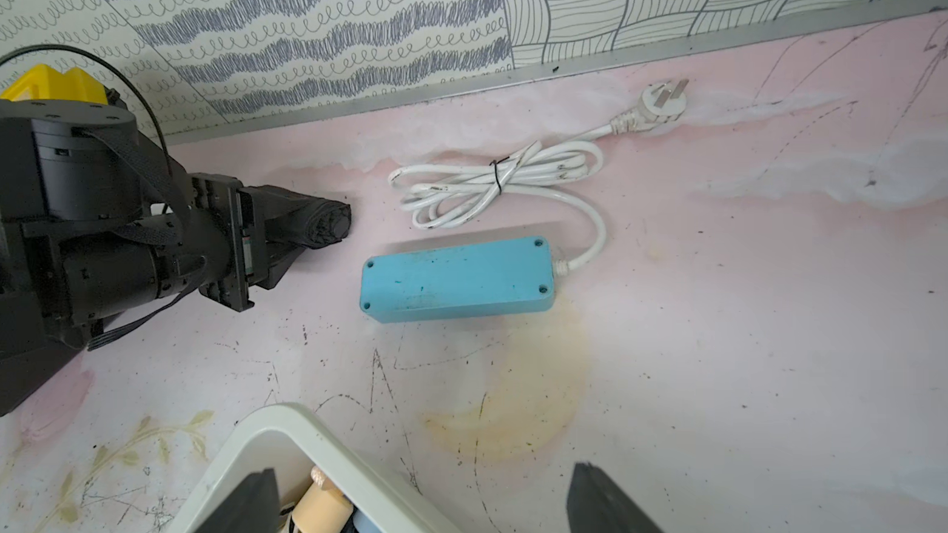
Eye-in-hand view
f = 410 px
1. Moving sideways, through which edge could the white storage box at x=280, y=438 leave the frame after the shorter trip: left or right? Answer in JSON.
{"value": "left"}
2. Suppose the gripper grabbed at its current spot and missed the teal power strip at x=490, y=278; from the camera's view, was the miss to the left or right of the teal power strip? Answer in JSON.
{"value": "left"}
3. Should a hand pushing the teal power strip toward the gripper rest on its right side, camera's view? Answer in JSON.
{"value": "yes"}
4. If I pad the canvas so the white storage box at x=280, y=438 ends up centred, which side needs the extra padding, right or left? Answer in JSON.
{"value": "left"}
